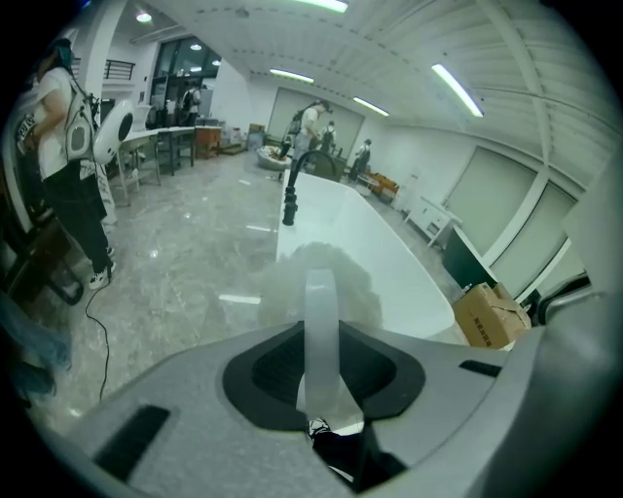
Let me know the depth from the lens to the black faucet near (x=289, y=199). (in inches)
23.3 in
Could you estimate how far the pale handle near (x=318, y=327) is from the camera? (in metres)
0.091 m
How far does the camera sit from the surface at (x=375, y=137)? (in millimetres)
4826 mm
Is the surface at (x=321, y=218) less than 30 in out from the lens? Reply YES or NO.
NO
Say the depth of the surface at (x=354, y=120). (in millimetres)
4375 mm
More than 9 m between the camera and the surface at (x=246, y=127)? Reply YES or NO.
NO
